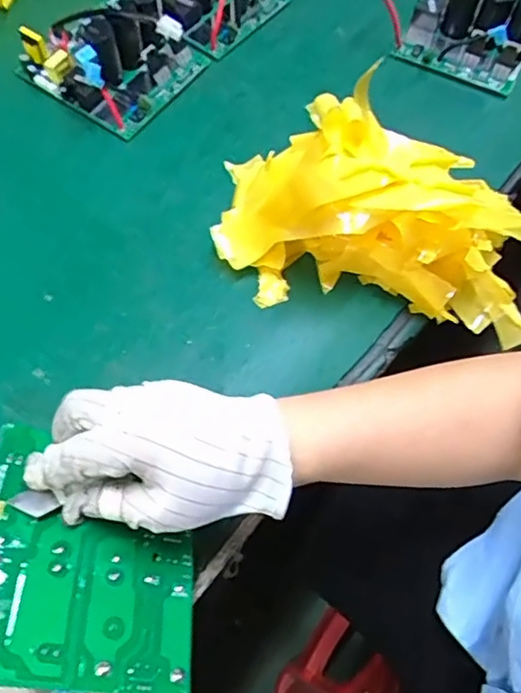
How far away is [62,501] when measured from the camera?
32.5 cm

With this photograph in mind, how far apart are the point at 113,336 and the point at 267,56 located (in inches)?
12.54

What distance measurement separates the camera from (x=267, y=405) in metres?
0.35

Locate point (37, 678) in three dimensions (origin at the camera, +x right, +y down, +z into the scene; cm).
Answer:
(-10.3, 15.4, 27.3)

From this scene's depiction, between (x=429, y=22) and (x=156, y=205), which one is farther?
(x=429, y=22)

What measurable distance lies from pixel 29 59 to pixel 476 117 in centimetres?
43.6

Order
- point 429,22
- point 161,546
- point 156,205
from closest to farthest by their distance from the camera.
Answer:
1. point 161,546
2. point 156,205
3. point 429,22

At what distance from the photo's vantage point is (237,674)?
37.89 inches

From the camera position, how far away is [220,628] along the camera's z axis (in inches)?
38.51

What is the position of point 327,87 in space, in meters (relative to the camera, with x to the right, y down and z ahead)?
(0.067, -0.259, 0.597)

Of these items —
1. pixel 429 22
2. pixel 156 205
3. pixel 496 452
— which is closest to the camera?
pixel 496 452

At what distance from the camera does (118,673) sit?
291 millimetres

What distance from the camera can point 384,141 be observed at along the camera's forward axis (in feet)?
1.37

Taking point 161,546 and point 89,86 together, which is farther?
point 89,86

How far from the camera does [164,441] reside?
30.4cm

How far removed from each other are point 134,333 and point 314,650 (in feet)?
2.23

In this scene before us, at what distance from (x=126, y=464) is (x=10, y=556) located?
0.08 meters

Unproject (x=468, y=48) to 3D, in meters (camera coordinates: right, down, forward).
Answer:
(0.199, -0.285, 0.569)

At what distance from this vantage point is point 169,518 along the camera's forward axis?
0.31 m

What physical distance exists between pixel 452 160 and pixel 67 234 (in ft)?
1.03

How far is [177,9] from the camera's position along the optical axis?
0.58 m

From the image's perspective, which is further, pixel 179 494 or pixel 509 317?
pixel 509 317
